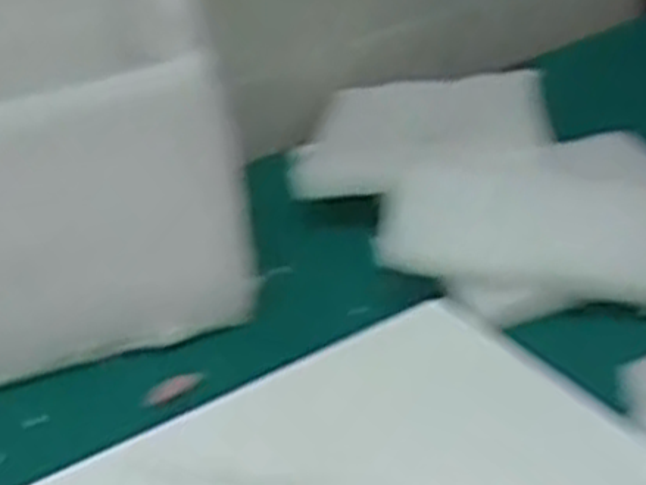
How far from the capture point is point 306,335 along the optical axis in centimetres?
73.7

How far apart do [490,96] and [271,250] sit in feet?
0.73

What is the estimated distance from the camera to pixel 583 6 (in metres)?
1.39

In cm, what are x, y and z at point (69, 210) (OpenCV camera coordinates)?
(-16.1, -2.0, 69.3)

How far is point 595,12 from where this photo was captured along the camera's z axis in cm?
141.2

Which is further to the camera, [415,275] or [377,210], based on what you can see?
[377,210]

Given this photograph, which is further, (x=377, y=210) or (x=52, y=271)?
(x=377, y=210)

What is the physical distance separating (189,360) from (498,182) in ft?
0.85

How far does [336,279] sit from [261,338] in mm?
72

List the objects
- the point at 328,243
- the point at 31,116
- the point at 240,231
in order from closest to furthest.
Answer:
the point at 31,116 → the point at 240,231 → the point at 328,243

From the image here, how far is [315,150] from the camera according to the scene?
36.02 inches

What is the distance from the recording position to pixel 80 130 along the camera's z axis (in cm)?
67.5

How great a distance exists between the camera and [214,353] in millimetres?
736

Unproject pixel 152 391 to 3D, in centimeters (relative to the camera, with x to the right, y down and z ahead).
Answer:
(-11.0, 9.7, 70.6)

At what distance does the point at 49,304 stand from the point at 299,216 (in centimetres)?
22.2

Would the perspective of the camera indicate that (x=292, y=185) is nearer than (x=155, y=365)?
No

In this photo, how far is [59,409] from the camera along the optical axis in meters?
0.69

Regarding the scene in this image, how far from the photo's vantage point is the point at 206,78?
0.68 metres

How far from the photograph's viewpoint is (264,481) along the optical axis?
61.3 cm

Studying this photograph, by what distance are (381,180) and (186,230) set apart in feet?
0.62

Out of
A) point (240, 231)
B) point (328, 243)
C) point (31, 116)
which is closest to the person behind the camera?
point (31, 116)

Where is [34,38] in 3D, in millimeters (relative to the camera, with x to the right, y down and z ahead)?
(-208, -147, 791)

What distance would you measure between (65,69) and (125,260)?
0.570ft
